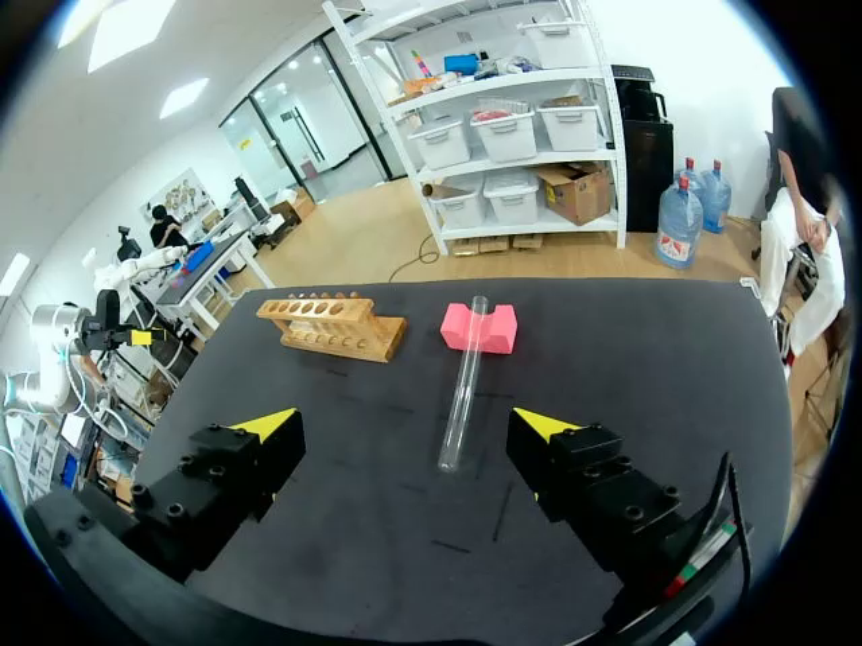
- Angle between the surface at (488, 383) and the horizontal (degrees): 0
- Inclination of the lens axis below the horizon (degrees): 45
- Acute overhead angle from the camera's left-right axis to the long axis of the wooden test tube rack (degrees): 19
